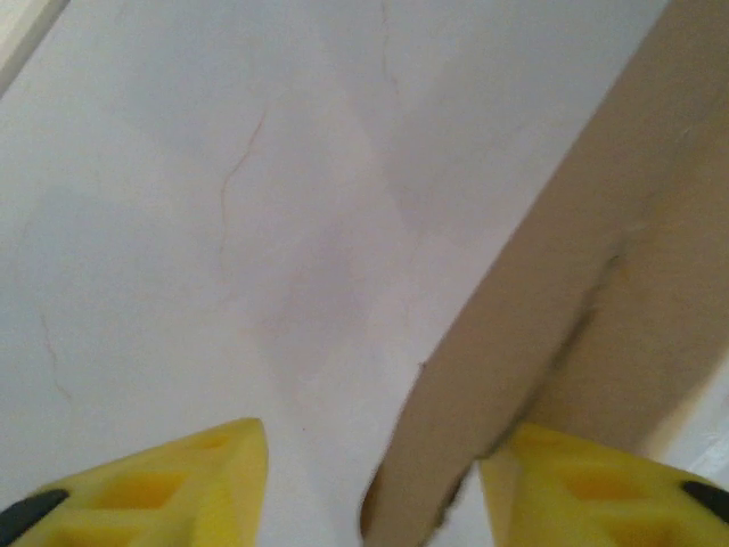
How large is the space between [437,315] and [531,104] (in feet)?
0.498

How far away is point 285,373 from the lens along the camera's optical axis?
0.320m

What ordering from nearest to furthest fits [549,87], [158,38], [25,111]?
[549,87], [158,38], [25,111]

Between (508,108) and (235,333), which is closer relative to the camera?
(508,108)

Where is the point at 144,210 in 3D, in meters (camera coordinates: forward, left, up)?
(0.383, 0.190, 0.054)

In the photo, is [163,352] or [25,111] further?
[25,111]

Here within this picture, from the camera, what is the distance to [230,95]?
372 mm

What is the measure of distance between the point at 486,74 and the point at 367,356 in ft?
0.686

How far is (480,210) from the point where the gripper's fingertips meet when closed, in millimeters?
227

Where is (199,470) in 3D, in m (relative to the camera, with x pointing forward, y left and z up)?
(0.070, 0.026, -0.031)

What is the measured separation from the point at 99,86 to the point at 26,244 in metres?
0.167

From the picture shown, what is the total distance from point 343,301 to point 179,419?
0.527 ft

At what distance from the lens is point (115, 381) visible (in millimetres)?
368

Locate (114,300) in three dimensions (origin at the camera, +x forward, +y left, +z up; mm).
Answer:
(380, 214, -23)

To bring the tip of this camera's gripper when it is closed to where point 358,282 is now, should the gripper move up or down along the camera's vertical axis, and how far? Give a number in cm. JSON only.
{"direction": "up", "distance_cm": 2.8}

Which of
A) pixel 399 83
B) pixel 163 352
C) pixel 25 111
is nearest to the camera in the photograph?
pixel 399 83

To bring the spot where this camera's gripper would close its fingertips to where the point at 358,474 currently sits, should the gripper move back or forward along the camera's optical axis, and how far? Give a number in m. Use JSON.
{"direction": "forward", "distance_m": 0.200}

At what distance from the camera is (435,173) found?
12.08 inches

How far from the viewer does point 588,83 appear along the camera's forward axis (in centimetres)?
28.4

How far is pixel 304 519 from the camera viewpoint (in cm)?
30.1

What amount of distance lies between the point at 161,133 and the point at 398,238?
239mm

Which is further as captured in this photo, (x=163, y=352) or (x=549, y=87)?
(x=163, y=352)

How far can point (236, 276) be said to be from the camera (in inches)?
13.57

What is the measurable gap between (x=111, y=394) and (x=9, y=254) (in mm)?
190

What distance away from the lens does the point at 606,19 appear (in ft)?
0.938

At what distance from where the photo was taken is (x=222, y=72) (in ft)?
1.242

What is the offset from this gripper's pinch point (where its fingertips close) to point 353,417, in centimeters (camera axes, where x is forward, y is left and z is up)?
(20.7, 0.9, -6.2)
